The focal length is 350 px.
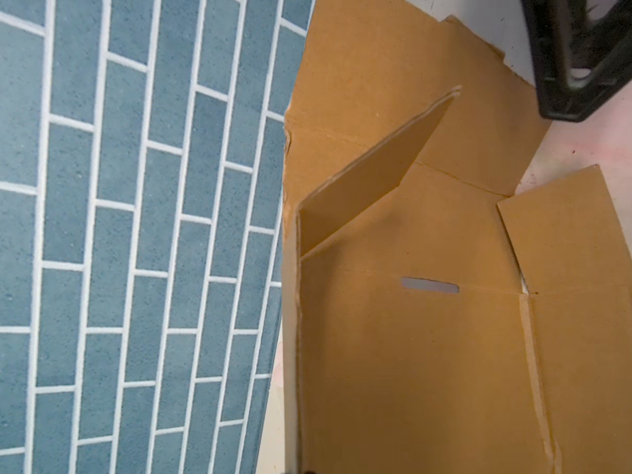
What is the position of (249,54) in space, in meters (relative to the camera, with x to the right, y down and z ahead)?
(-0.075, -0.183, 0.411)

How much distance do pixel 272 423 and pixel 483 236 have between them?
1.109ft

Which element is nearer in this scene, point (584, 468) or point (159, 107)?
point (584, 468)

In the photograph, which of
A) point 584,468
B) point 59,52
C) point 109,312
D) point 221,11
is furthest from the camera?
point 221,11

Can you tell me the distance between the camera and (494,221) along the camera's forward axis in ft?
0.668

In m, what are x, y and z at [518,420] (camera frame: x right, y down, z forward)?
(0.102, 0.088, 0.175)

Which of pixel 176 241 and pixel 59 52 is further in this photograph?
pixel 176 241

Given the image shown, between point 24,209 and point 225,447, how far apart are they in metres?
0.357

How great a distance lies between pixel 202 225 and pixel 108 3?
20.4cm

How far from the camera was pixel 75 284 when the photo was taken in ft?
1.119

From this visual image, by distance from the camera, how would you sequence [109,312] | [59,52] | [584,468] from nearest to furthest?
[584,468]
[59,52]
[109,312]

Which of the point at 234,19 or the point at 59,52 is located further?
the point at 234,19

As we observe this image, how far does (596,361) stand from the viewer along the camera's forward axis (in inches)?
6.60

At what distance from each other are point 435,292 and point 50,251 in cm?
35.1

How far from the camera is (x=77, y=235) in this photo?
13.35 inches

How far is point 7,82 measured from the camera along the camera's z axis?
0.991 ft

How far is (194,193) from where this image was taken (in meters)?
0.395

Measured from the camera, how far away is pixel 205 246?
40.8cm

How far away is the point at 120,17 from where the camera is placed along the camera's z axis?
0.342 m

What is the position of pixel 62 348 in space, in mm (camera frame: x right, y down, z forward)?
(-265, 108, 340)

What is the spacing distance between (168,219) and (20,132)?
0.463ft

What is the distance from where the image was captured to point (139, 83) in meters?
0.356

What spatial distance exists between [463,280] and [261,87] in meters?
0.329
